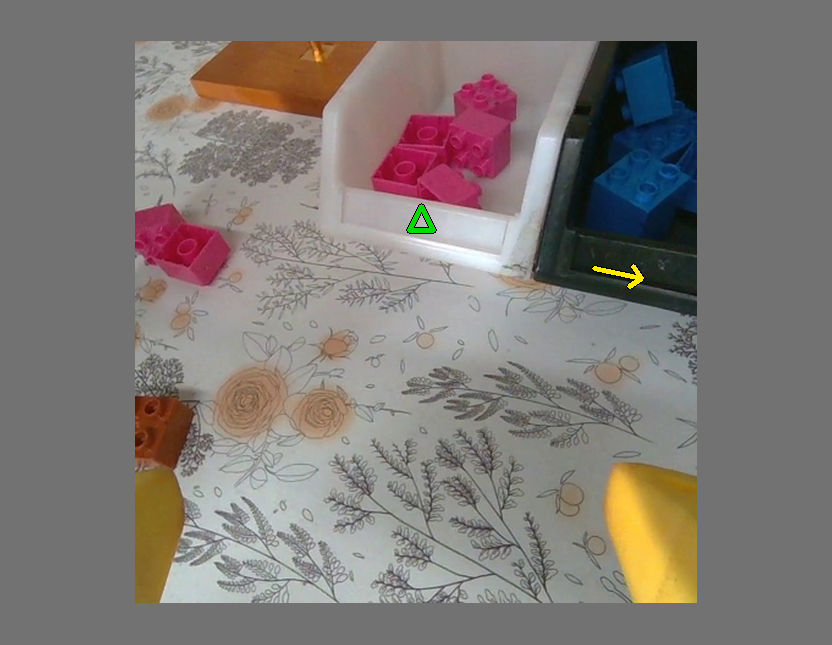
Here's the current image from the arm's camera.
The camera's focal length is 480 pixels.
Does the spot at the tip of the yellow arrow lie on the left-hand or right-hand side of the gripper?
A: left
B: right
B
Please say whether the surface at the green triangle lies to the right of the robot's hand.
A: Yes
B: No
A
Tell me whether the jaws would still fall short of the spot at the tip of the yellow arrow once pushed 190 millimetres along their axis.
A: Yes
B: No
B
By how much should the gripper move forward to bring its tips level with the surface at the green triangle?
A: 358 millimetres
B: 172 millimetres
B
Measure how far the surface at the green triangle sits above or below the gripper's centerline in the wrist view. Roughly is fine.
up: 10 millimetres
